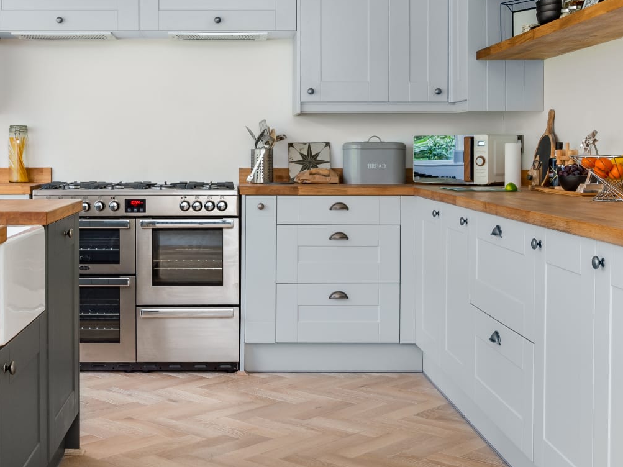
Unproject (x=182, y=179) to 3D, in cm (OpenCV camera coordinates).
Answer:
(-75, -32, 475)

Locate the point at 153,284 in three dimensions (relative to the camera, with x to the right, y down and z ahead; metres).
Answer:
(-0.81, 0.26, 4.20)

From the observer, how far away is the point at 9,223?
2.33 m

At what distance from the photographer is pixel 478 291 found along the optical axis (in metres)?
3.26

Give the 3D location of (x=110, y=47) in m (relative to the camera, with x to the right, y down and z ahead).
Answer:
(-1.16, -1.07, 4.62)

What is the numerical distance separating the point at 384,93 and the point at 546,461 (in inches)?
94.6

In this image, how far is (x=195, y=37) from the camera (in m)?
4.50

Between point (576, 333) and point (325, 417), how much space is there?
1.47 metres

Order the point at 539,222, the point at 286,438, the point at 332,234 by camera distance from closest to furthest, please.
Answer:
the point at 539,222
the point at 286,438
the point at 332,234

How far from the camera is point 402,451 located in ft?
10.4

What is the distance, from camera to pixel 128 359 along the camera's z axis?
4.21 m

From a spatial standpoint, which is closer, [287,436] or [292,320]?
[287,436]

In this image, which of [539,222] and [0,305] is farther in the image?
[539,222]

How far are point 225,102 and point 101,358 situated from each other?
5.26 ft

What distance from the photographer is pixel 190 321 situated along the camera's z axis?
424cm

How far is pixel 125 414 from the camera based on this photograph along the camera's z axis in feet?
11.5

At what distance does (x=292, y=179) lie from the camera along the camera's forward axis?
181 inches

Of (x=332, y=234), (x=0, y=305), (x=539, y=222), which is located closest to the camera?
(x=0, y=305)

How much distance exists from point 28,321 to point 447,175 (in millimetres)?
2978

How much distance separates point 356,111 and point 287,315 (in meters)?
1.18

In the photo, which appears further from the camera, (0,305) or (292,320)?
(292,320)

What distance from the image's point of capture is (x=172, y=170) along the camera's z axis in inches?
186

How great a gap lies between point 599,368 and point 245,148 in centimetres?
291
